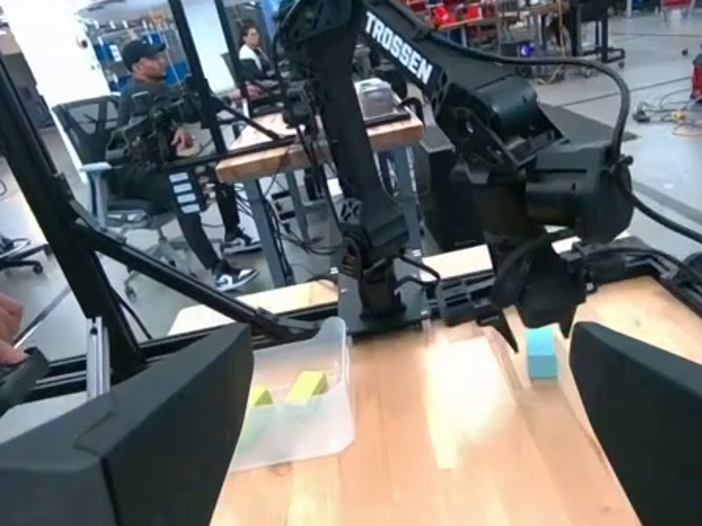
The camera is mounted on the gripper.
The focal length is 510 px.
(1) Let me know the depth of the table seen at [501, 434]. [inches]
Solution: 19.1
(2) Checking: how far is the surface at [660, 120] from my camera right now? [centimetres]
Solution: 387.6
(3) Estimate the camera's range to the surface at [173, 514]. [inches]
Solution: 2.9
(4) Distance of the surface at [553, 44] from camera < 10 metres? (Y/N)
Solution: Y
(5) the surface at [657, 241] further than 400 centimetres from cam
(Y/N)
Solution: N
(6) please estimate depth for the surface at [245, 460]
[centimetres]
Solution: 52.2
